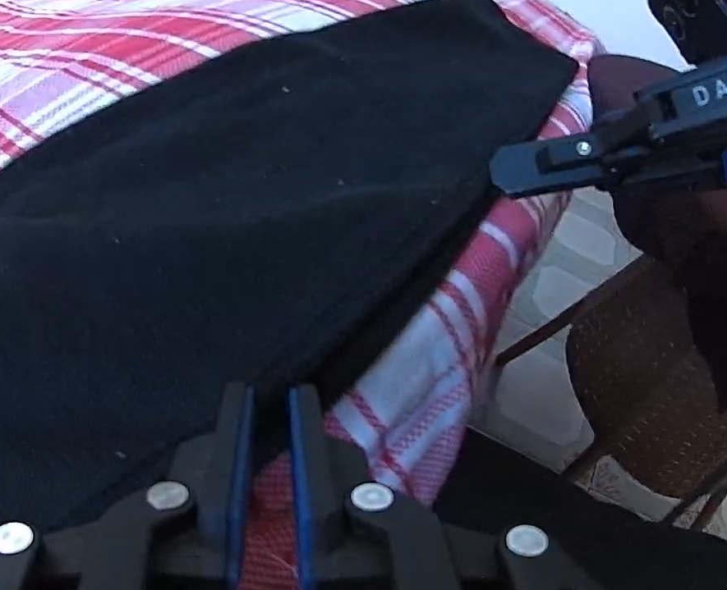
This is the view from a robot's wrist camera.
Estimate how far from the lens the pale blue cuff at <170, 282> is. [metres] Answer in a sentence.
No pale blue cuff in view, so I can't say.
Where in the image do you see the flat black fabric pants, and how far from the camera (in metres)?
<88, 246>, 0.145 meters
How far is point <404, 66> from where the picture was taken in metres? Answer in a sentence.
Point <404, 66> sits about 0.269 meters away.
